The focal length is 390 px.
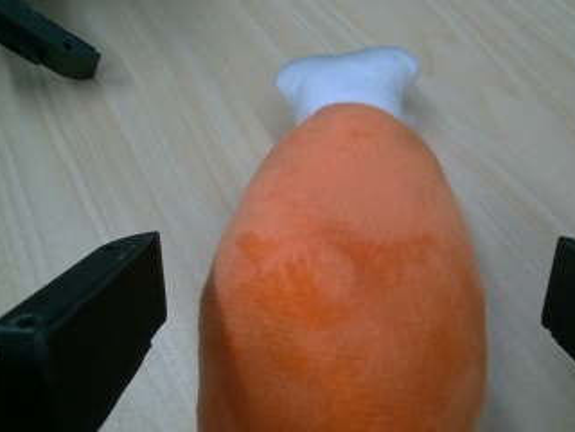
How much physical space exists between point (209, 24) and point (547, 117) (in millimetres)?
164

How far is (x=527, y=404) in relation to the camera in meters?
0.12

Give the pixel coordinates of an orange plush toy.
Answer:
[342,288]

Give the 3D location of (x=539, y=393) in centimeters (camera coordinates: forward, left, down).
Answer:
(11.6, -7.9, 5.5)

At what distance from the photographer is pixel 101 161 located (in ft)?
0.57

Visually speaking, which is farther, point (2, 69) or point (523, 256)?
point (2, 69)

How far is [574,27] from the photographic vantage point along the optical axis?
172 mm

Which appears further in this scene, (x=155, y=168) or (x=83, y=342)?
(x=155, y=168)

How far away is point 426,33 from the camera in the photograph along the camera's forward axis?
180mm

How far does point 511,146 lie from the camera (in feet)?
0.49

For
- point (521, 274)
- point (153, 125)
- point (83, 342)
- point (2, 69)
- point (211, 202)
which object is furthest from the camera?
point (2, 69)

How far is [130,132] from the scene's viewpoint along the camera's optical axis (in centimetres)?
17.8

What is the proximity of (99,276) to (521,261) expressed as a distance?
0.13 metres

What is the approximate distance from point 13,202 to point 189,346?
10.1 centimetres

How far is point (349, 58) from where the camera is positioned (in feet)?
0.45

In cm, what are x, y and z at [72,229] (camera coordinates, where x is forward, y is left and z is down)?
(16.1, 8.5, 0.5)

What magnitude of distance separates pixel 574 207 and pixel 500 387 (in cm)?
7.2

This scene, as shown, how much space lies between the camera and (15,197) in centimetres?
17.1
